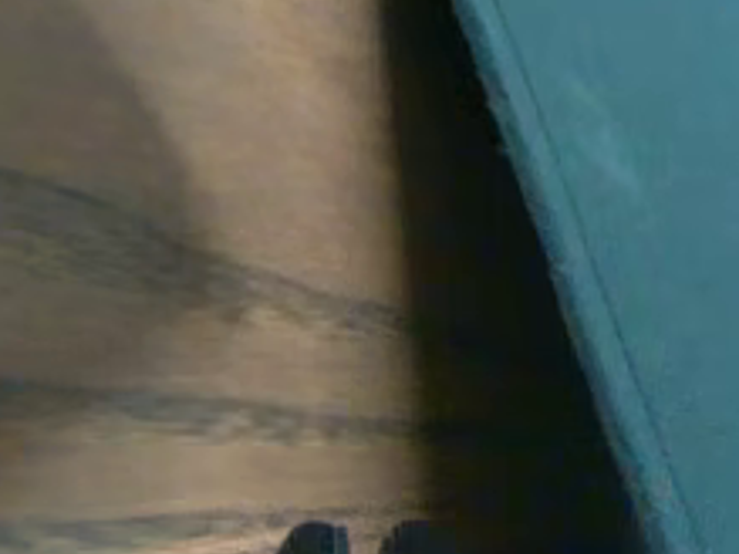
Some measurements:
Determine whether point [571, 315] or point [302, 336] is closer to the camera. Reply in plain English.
That would be point [571, 315].

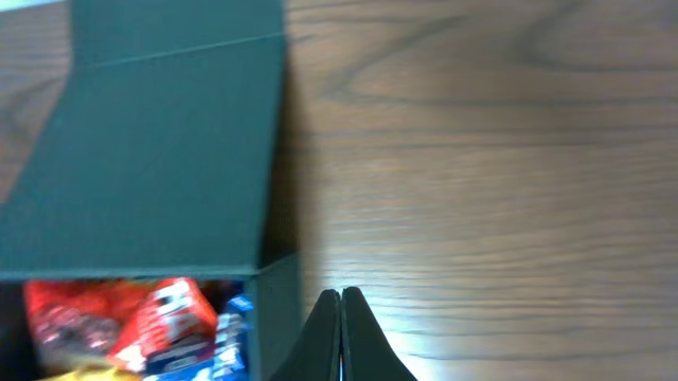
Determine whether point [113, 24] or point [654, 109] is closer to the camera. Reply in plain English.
That would be point [654, 109].

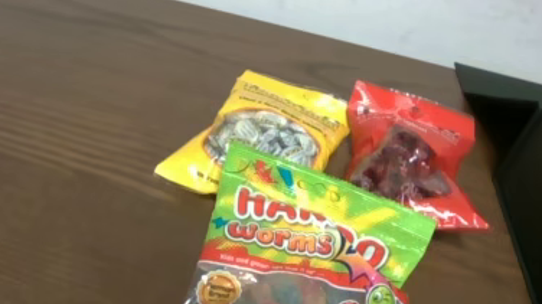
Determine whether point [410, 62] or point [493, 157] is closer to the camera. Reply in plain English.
That would be point [493, 157].

